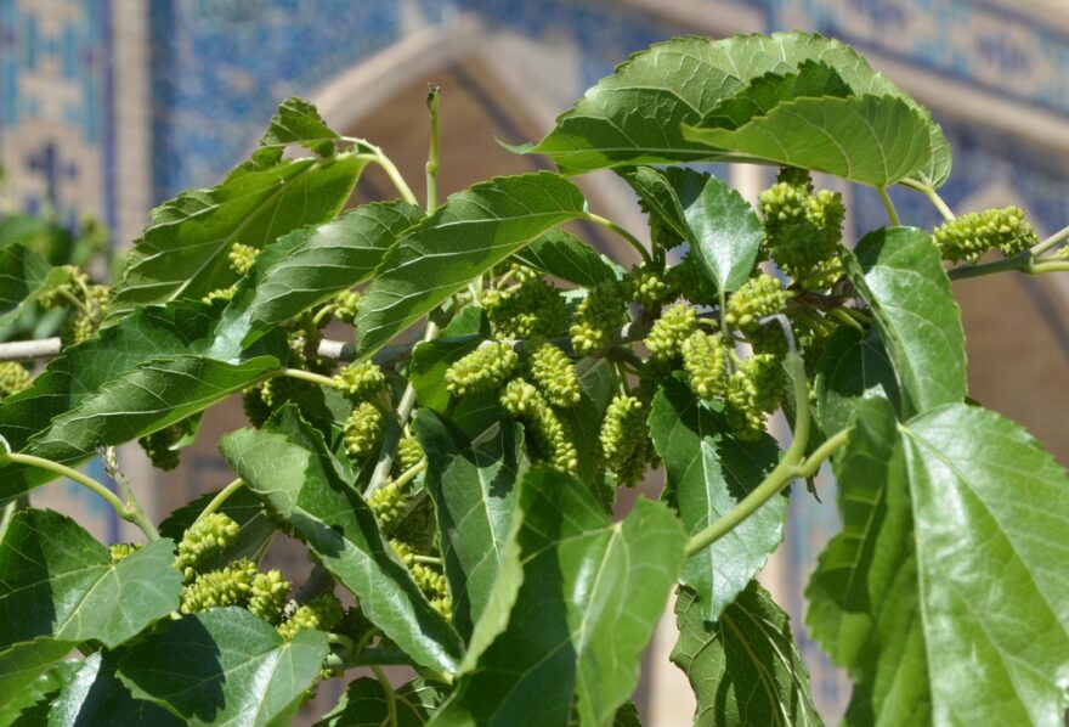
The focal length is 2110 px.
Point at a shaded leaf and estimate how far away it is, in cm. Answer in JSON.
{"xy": [339, 533], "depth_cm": 42.2}
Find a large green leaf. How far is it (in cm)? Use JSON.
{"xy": [700, 88], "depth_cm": 44.7}
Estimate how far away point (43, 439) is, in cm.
45.6
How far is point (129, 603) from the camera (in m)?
0.419
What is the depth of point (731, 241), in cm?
43.8
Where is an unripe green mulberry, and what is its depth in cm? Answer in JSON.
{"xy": [985, 234], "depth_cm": 45.2}
